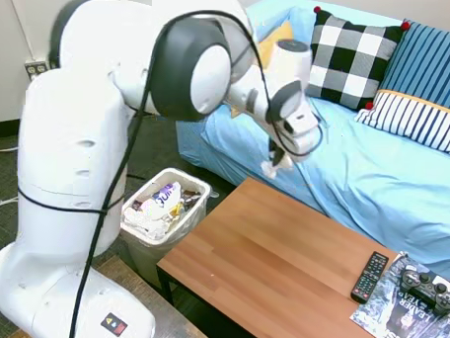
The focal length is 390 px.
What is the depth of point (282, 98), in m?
0.741
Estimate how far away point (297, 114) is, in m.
0.857
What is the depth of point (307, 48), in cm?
76.3
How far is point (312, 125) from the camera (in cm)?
85.1
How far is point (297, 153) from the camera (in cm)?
90.3
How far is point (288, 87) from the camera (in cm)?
74.5
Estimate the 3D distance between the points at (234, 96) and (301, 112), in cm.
17.2
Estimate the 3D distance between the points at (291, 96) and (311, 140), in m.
0.156
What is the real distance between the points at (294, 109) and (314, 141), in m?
0.120
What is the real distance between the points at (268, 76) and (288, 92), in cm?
5.0
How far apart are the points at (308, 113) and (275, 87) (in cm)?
15.6
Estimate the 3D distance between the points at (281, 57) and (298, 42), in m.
0.054
